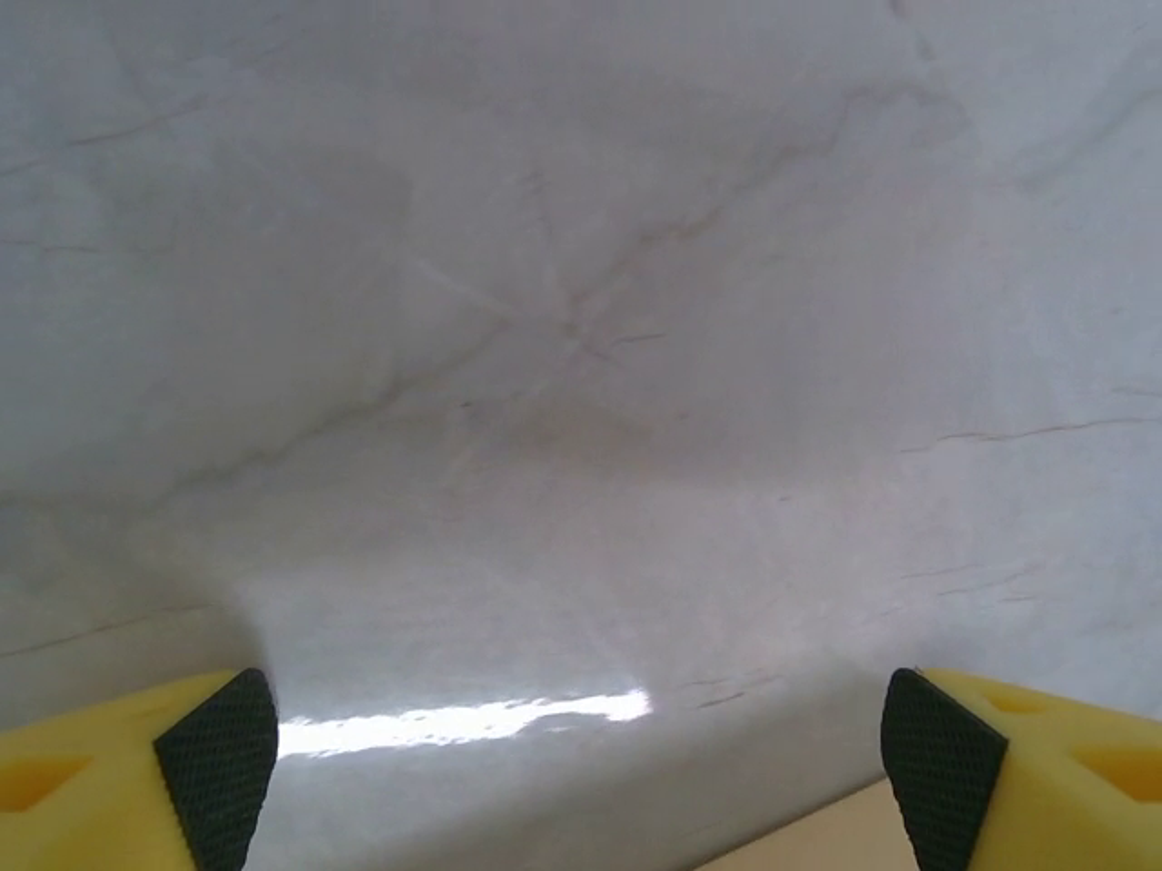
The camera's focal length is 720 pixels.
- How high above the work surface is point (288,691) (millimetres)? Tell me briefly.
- It's 0 millimetres up.
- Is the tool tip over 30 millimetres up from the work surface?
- Nope
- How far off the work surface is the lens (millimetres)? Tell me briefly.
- The camera is at 91 millimetres.
